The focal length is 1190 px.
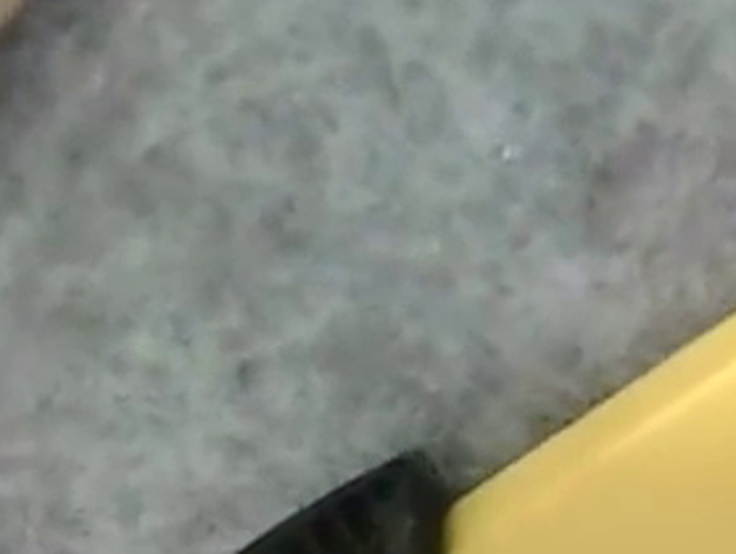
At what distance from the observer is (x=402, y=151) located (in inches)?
4.09

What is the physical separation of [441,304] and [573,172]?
0.017m

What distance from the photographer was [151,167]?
0.350ft

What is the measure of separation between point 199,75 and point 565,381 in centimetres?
4.3

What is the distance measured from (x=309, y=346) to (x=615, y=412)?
1.15 inches

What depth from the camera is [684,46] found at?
0.319 feet

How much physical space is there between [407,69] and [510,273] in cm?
2.1

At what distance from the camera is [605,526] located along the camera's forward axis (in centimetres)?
10.9

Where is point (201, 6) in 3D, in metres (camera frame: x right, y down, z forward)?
(-0.013, -0.022, 0.100)

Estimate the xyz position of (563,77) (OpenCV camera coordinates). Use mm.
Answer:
(16, -17, 100)

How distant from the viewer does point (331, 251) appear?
0.109 meters

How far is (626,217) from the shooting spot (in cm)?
10.4

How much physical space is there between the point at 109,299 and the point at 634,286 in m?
0.048

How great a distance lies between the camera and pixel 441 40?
99 millimetres

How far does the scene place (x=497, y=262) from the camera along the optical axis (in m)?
0.107

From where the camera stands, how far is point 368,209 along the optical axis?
0.350 ft

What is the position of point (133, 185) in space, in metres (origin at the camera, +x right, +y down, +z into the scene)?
(-0.020, -0.008, 0.108)
